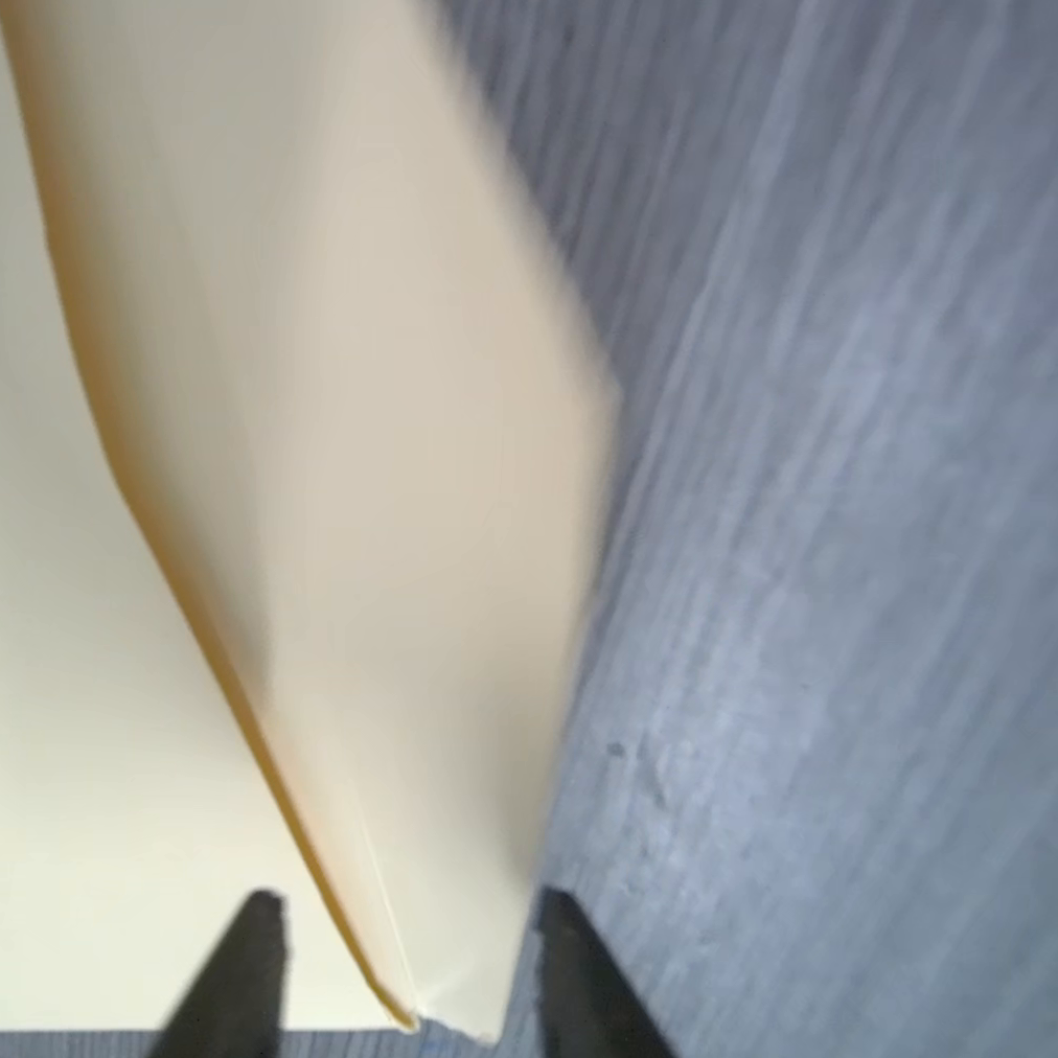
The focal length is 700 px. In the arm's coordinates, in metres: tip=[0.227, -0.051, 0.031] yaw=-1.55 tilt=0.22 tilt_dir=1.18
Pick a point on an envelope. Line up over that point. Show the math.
Envelope: at (18, 220)
Spot straight below the gripper: (457, 797)
Offset right in the picture ~ -0.061 m
Offset up in the picture ~ 0.083 m
Picture right, in the arm's axes = (cos(yaw), sin(yaw)) = (cos(-1.55), sin(-1.55)) = (0.021, -1.000)
Picture up, in the arm's axes = (-sin(yaw), cos(yaw)) = (1.000, 0.021)
Move = offset right * picture right + offset up * picture up = -0.061 * (0.021, -1.000) + 0.083 * (1.000, 0.021) = (0.082, 0.063) m
Target = tip + move = (0.227, -0.051) + (0.082, 0.063) = (0.309, 0.012) m
Distance to move = sqrt(0.082**2 + 0.063**2) = 0.103 m
Already lined up (within 0.02 m)? 0.103 >= 0.02, so no
